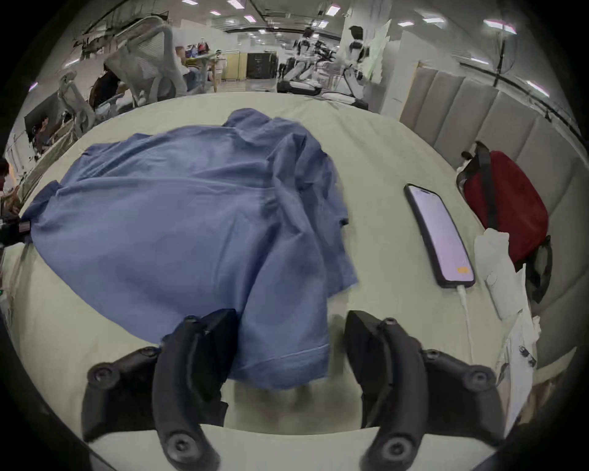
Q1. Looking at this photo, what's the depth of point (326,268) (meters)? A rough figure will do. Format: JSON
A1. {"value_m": 0.13}

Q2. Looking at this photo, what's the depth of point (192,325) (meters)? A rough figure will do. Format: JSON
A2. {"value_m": 0.07}

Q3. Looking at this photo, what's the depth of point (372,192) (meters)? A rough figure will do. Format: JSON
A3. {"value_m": 0.20}

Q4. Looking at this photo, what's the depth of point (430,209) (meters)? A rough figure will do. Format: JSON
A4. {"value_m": 0.19}

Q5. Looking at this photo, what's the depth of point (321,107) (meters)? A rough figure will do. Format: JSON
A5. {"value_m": 0.47}

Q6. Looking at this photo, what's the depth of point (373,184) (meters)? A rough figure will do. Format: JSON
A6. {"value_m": 0.21}

